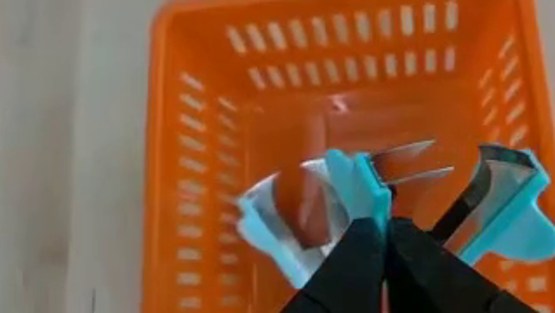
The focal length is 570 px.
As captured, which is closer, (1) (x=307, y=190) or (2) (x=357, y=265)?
(2) (x=357, y=265)

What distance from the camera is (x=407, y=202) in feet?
0.66

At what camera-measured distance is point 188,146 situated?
183 millimetres

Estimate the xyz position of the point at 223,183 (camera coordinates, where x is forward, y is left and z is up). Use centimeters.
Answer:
(20.1, 1.8, -0.9)

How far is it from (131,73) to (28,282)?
9.2 cm

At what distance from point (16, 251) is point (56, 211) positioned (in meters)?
0.02

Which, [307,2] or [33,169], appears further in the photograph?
[33,169]

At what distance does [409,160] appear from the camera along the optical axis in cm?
20.3

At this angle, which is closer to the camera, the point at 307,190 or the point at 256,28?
the point at 256,28

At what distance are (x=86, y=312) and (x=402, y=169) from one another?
0.430ft

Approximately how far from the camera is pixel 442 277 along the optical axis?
0.257 ft

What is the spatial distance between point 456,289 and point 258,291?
0.458 feet

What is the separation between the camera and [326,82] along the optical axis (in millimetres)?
211

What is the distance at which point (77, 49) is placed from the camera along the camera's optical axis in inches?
9.96

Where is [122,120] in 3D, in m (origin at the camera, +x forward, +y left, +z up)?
(0.239, 0.062, 0.015)

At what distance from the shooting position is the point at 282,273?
8.10 inches

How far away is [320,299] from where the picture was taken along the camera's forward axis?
2.86 inches

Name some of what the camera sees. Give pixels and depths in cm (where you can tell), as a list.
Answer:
- teal staple remover [347, 183]
- orange basket [199, 51]: 19.1 cm
